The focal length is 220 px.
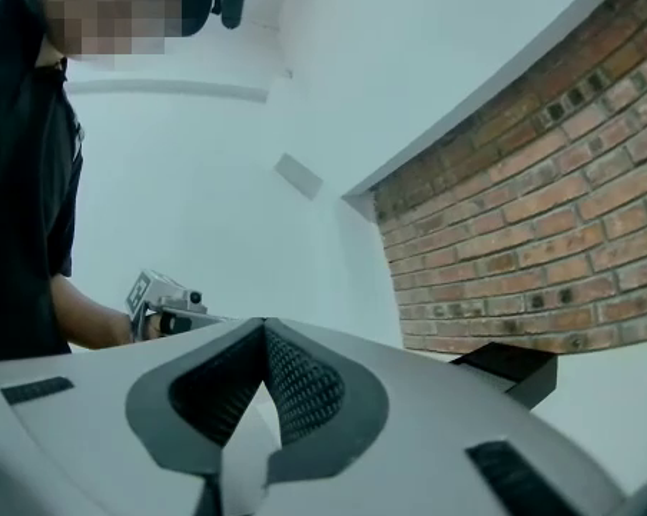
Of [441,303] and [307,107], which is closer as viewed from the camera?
[441,303]

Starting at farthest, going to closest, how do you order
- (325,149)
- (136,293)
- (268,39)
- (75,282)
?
(268,39) > (325,149) > (75,282) > (136,293)

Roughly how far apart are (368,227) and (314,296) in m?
0.369

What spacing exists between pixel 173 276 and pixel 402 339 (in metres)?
0.915

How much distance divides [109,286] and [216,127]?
0.861 m

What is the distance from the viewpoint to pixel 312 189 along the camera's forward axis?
95.7 cm

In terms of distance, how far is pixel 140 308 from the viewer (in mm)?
213

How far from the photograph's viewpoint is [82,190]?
0.491 meters

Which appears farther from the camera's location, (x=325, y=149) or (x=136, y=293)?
(x=325, y=149)

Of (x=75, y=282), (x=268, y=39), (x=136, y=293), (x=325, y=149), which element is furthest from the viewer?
(x=268, y=39)

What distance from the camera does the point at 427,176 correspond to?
2.348 feet

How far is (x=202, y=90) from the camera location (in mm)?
827

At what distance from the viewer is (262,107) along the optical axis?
1001mm

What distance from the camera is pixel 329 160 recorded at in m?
0.921

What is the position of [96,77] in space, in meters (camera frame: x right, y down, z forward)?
(-1.131, -0.905, 0.469)

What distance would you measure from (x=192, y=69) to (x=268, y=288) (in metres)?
1.253

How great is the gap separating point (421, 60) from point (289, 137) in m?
0.708

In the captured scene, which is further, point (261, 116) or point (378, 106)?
point (261, 116)

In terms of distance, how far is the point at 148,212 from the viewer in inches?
25.04

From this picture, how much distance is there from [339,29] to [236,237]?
106.0cm

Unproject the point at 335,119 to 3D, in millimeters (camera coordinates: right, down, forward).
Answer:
(78, -599, 840)

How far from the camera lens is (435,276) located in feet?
2.461

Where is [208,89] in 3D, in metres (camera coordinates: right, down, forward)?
(-0.588, -0.909, 0.830)
